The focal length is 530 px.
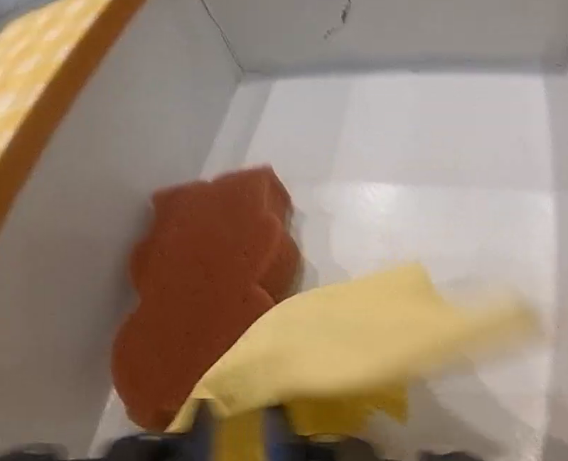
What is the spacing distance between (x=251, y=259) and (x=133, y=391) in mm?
78

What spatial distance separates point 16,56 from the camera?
0.570 metres

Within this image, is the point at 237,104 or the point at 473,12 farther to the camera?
the point at 237,104

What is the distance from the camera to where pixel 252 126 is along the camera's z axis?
318 mm

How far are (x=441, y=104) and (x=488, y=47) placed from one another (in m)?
0.046

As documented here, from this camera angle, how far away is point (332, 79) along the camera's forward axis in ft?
1.040

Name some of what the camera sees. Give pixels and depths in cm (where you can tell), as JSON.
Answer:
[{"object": "yellow cloth", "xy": [362, 346]}, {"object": "brown sponge", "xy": [206, 275], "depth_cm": 23.5}]

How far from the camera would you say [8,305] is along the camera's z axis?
19.9 centimetres

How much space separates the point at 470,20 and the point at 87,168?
215 millimetres

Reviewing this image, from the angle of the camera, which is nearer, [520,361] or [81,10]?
[520,361]

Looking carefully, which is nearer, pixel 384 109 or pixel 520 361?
pixel 520 361

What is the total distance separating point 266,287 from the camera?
0.228m

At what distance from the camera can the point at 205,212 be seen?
257mm

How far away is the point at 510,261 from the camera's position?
220 mm

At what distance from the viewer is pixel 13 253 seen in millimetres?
202

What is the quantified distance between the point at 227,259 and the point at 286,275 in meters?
0.027

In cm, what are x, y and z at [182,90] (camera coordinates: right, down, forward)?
(-5.8, -8.2, 29.7)

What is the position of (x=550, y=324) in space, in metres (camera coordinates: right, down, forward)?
(0.113, 0.037, 0.200)
